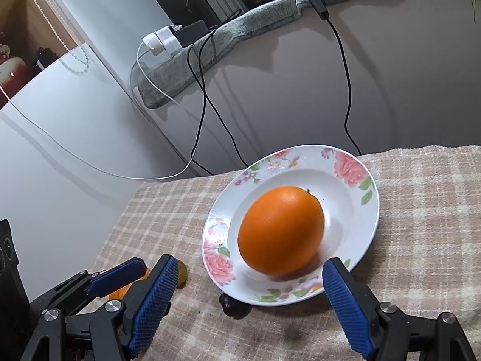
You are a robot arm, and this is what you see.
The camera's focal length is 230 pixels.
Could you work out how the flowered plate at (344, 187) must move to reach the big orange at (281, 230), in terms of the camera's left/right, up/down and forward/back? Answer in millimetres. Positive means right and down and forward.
[-68, 33, -48]
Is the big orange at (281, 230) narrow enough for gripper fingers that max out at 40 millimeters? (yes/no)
No.
